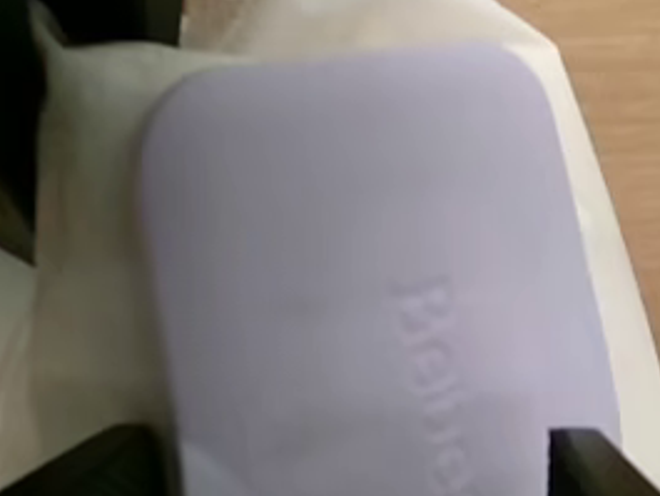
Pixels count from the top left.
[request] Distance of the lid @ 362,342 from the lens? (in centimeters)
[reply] 13.0 cm.
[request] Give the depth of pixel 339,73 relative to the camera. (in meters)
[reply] 0.132 m.
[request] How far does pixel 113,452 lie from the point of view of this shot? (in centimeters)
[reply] 11.6 cm.
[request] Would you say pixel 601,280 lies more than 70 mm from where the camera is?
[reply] Yes.
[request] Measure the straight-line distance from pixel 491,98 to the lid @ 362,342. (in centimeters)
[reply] 4.2 cm.
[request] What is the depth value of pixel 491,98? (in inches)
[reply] 5.6 in.
